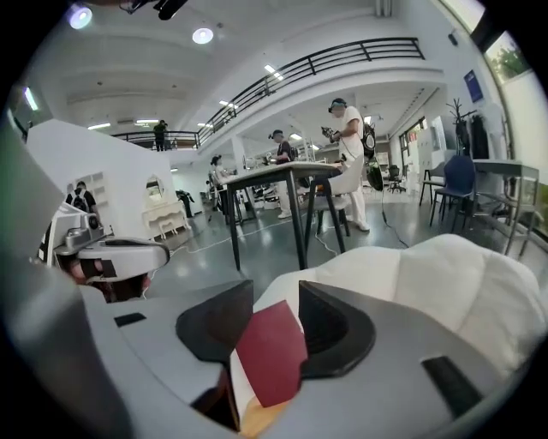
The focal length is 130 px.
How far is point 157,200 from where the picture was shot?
2.553 m

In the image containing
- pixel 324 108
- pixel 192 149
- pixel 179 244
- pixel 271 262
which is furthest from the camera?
pixel 192 149

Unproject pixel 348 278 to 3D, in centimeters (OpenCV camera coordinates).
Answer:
(20.8, 17.1, 32.2)

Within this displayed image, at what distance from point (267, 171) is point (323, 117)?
178.25 inches

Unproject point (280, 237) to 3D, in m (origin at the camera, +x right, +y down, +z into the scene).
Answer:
(0.053, 0.239, 1.630)

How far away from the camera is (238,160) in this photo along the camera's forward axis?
3.734 metres

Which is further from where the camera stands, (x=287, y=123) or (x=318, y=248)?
(x=287, y=123)

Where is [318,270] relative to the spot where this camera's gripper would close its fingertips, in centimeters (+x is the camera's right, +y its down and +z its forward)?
(14.4, 11.8, 29.0)

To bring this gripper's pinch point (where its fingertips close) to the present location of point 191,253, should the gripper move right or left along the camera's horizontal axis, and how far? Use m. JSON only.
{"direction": "left", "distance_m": 1.180}

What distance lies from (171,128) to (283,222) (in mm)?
9384

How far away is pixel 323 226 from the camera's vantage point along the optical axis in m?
1.678

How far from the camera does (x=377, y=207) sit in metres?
2.034

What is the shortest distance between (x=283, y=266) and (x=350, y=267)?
0.755 meters

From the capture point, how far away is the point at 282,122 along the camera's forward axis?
142.32 inches

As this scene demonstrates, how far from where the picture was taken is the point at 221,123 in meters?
3.995

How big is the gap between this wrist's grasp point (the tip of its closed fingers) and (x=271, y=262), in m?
1.069

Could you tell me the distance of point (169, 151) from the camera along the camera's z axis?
378.4 centimetres

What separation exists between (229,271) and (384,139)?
339.84 inches

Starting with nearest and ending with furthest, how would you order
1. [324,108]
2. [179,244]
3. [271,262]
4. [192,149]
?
[271,262]
[179,244]
[324,108]
[192,149]

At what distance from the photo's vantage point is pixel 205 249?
1.658 m

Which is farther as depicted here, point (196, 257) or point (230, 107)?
point (230, 107)

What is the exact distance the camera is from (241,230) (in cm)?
218.0

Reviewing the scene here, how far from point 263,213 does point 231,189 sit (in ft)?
7.500

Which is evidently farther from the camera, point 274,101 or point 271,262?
point 274,101

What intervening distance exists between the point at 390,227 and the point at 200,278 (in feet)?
6.906

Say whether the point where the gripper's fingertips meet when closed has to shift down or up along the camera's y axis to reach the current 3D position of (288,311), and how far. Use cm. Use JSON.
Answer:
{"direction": "down", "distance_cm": 16.8}

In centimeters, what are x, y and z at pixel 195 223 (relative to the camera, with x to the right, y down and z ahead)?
(-251.8, 15.8, 365.5)
